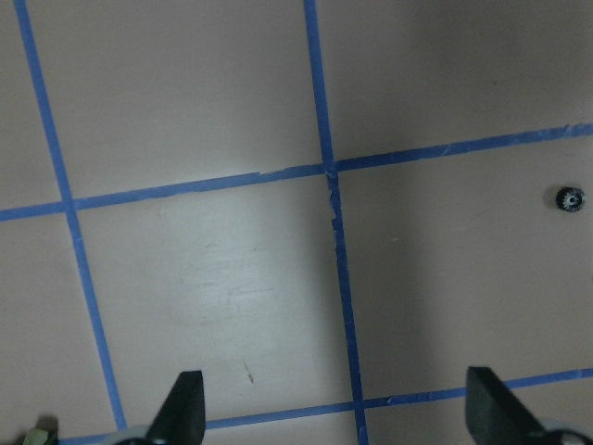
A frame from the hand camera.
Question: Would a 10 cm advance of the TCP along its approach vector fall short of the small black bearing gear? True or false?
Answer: True

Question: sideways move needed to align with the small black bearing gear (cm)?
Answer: right 23.1

